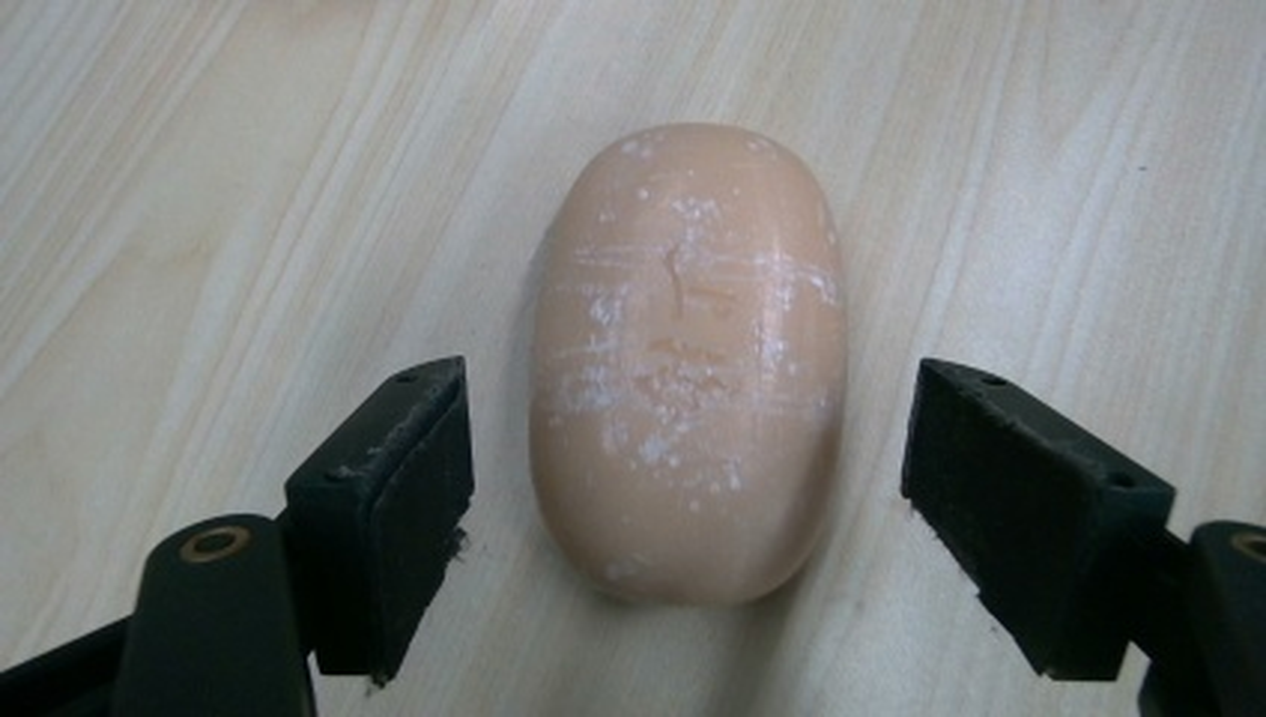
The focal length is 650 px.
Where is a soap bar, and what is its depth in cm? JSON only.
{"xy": [688, 336], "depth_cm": 11.3}
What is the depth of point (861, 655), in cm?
12.8
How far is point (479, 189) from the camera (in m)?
0.149
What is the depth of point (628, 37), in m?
0.155
